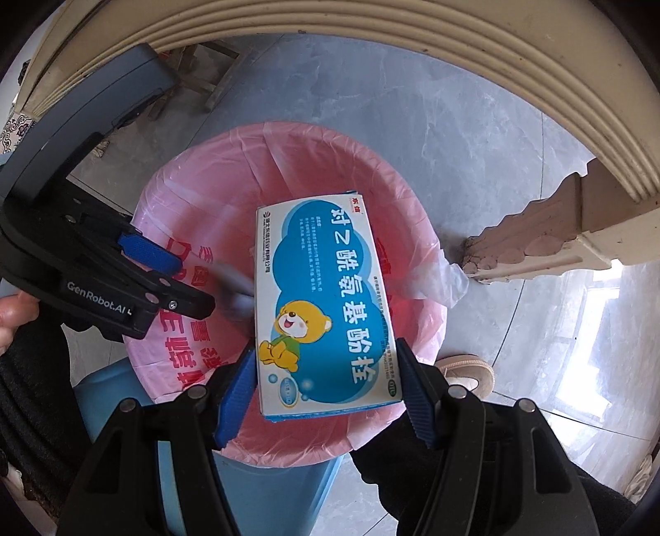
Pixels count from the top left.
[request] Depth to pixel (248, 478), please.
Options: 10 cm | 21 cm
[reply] 21 cm
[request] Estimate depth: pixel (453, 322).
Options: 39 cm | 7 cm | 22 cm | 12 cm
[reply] 39 cm
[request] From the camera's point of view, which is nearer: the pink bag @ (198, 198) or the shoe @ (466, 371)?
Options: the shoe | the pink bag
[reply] the pink bag
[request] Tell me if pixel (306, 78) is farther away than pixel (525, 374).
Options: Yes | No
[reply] Yes
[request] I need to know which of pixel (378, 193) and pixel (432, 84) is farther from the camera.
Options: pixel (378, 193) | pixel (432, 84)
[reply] pixel (432, 84)
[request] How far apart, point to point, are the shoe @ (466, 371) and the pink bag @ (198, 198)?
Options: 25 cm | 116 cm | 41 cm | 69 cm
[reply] 41 cm
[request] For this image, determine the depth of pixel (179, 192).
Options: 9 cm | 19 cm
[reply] 19 cm
